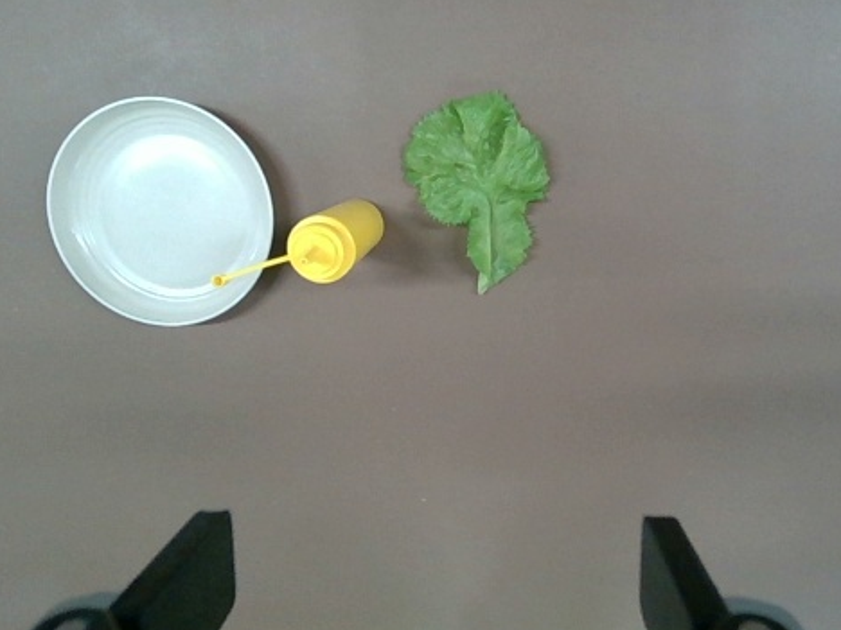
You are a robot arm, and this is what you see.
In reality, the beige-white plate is 19.8 centimetres wide.
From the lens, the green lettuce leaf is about 59.4 centimetres away.
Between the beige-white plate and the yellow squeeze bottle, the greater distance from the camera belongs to the beige-white plate.
